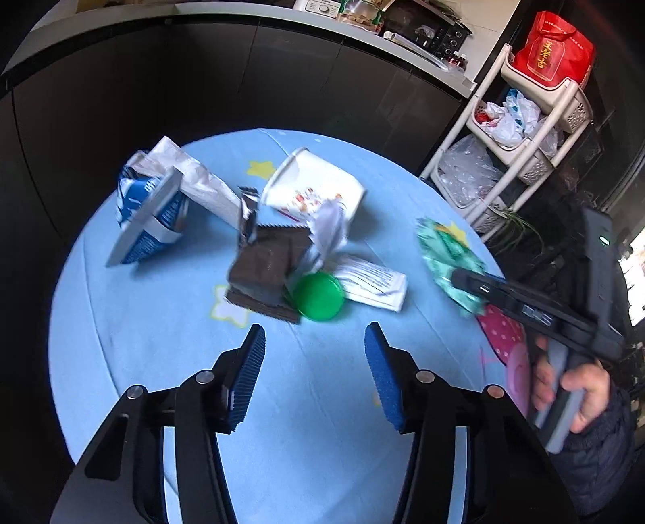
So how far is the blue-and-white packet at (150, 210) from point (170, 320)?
76 mm.
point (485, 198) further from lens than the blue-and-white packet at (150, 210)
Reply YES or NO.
YES.
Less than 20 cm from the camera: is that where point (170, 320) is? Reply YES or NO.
YES.
